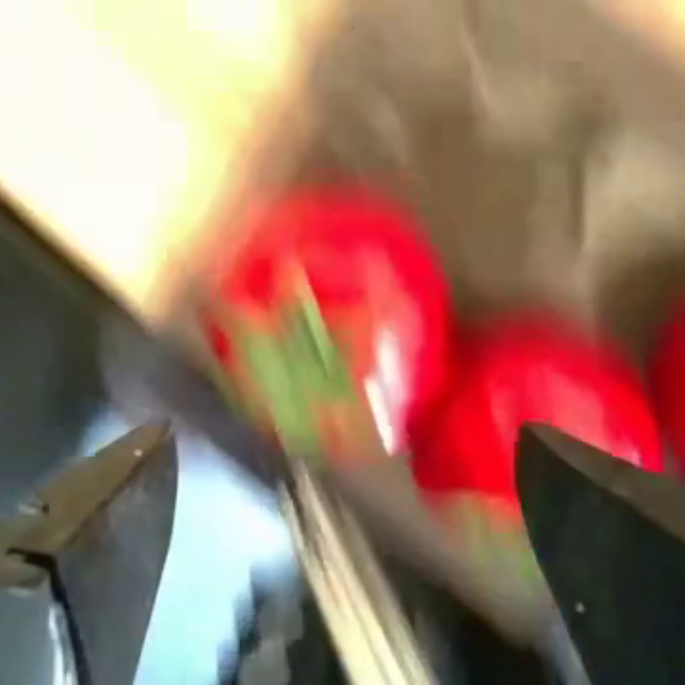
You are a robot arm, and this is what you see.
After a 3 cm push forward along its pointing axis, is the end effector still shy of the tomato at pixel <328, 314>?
Yes.
